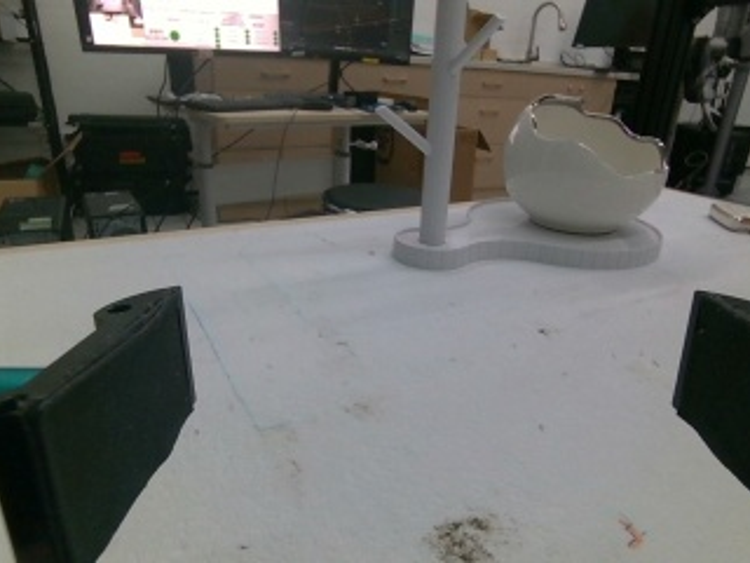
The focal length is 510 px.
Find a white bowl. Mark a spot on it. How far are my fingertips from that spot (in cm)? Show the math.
Where the fingertips would meet: pixel (425, 315), depth: about 11.4 cm
White bowl: pixel (587, 170), depth: about 38.7 cm
Ahead = object depth - fingertip depth = 38.7 - 11.4 = 27.3 cm
Right of the fingertips: about 14.6 cm
Down from the fingertips: about -9.2 cm
Straight-line distance = sqrt(ahead^2 + right^2 + down^2) = sqrt(27.3^2 + 14.6^2 + (-9.2)^2) = 32.3 cm
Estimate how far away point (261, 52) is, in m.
1.707
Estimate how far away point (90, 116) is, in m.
2.456
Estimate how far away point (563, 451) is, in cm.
20.0
